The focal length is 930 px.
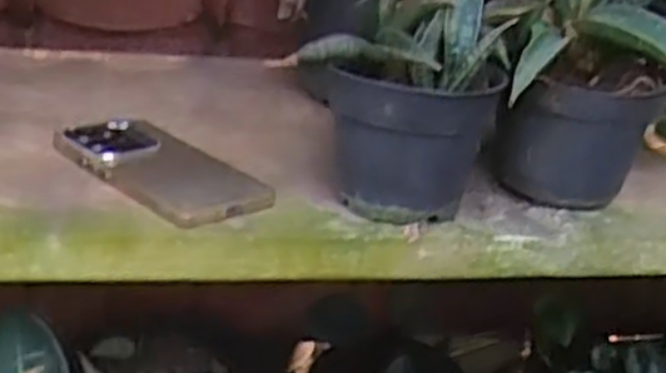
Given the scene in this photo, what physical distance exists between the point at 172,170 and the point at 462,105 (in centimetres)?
20.8

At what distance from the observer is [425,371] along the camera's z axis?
39.72 inches

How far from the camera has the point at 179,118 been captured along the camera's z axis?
760 mm

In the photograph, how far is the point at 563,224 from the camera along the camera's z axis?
0.648 m

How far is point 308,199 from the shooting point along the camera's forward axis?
643 millimetres

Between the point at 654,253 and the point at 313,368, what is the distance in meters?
0.439

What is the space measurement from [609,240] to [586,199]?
0.117ft

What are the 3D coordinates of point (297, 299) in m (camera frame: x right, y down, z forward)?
(-0.038, 0.120, 0.987)

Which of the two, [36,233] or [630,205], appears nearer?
[36,233]

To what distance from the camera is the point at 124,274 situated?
0.571 meters

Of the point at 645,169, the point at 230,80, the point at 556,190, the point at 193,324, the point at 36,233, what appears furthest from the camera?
the point at 193,324

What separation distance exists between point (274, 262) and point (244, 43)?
0.492m

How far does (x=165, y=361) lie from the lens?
0.954 m

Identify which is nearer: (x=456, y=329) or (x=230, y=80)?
(x=230, y=80)

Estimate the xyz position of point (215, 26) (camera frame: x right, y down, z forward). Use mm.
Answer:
(-129, -176, 1030)

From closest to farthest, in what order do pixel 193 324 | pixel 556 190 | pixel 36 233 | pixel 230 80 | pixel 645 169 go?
pixel 36 233, pixel 556 190, pixel 645 169, pixel 230 80, pixel 193 324

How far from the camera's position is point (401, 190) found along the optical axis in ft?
2.002

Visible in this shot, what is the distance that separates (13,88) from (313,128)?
25.2 centimetres

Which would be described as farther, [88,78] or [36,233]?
[88,78]

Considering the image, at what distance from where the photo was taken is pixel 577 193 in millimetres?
660

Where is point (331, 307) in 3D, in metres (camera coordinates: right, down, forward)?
(-0.002, 0.129, 0.991)

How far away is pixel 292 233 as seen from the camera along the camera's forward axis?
596mm

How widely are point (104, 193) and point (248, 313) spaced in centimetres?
39.0
